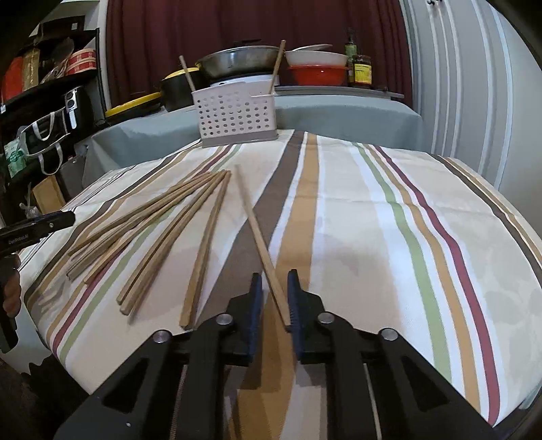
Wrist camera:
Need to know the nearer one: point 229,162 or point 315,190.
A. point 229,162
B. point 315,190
B. point 315,190
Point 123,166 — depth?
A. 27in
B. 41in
A. 27in
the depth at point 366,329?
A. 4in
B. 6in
A. 4in
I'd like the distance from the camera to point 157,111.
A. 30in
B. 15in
A. 30in
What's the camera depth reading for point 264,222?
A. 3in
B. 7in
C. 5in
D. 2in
B. 7in
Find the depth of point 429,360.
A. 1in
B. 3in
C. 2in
B. 3in
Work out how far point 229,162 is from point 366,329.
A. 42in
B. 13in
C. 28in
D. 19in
B. 13in
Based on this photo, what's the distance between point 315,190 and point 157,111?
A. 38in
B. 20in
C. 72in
A. 38in
